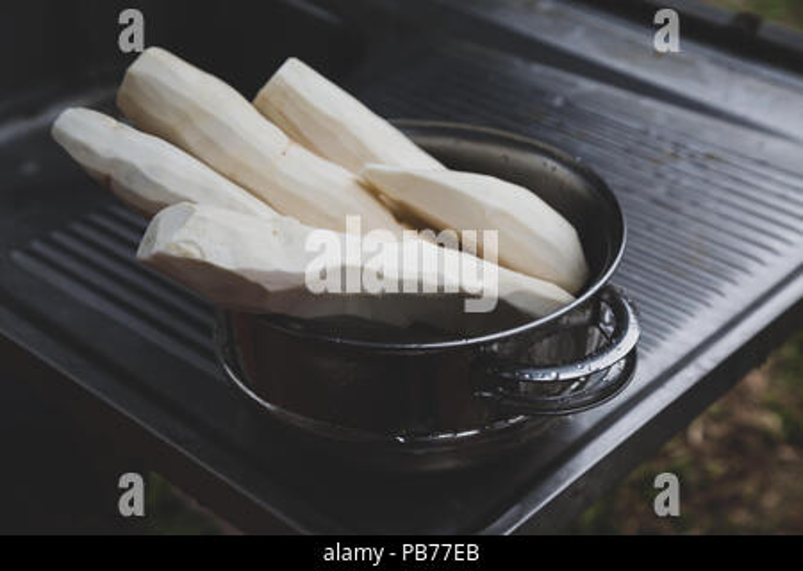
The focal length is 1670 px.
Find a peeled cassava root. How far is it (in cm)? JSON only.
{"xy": [291, 257], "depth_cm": 81.1}
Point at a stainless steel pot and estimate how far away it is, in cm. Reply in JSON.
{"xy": [447, 372], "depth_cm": 82.2}
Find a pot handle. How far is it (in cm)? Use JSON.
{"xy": [575, 372], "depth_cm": 82.4}
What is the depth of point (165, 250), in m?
0.798
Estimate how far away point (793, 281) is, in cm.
104.5
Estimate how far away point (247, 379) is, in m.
0.884
